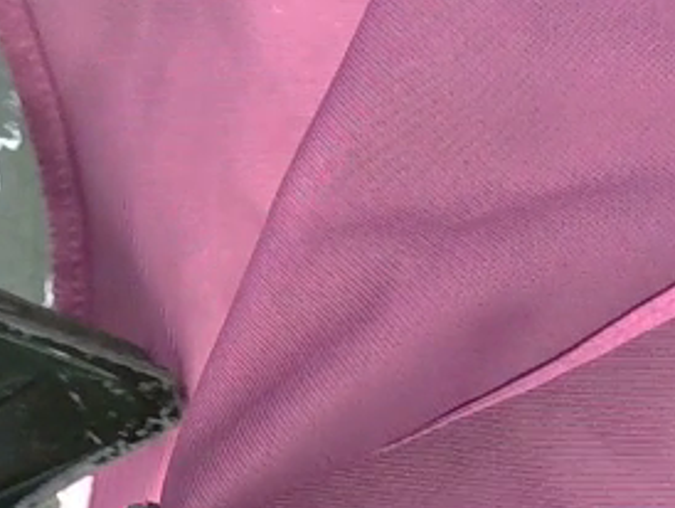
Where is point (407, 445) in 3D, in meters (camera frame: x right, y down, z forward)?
(0.013, 0.034, 0.175)

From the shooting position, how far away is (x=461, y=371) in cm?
16.3

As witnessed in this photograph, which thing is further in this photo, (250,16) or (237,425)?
(250,16)

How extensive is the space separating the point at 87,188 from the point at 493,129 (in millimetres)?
99

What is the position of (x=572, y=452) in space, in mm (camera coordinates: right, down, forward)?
(41, 35, 174)

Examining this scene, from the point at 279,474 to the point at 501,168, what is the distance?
5.8cm

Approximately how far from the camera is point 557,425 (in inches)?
6.83

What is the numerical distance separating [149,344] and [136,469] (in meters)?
0.034

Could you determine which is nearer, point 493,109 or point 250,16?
point 493,109

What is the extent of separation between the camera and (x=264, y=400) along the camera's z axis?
14.5 cm

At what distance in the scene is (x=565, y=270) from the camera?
0.161 m

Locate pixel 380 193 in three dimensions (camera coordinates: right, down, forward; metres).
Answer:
(0.006, -0.009, 0.152)

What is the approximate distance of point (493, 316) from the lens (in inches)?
6.31

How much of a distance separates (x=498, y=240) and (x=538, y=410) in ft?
0.114

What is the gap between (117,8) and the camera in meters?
0.200

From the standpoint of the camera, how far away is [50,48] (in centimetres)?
20.7

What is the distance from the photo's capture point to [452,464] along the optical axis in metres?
0.176

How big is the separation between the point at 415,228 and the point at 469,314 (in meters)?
0.017

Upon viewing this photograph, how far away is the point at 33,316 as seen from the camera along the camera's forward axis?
18.3cm

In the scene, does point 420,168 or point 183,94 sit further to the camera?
point 183,94
